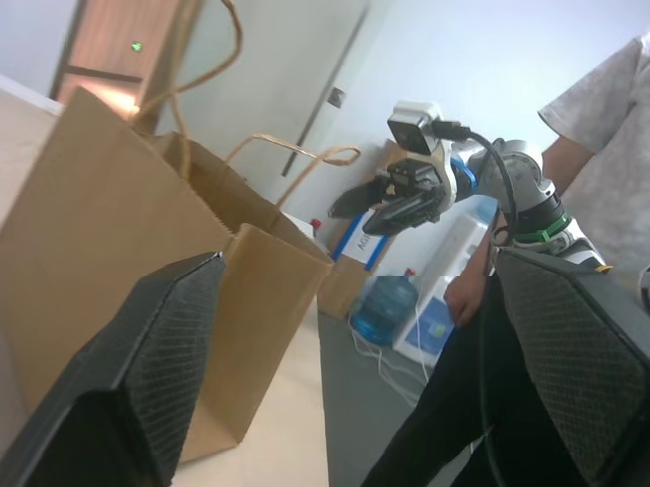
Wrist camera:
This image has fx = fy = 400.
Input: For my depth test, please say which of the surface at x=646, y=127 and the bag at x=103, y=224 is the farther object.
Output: I'd go with the surface at x=646, y=127.
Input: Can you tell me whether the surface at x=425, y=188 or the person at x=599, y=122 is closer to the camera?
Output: The surface at x=425, y=188 is in front.
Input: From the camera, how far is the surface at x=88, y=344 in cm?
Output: It's roughly 6.1 centimeters from the lens.
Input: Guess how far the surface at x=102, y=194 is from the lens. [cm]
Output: About 22.5 centimeters.
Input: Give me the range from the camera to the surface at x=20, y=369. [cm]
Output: Around 22.8 centimeters.
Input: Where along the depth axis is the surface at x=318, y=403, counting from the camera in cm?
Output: Maybe 33.2 centimeters.
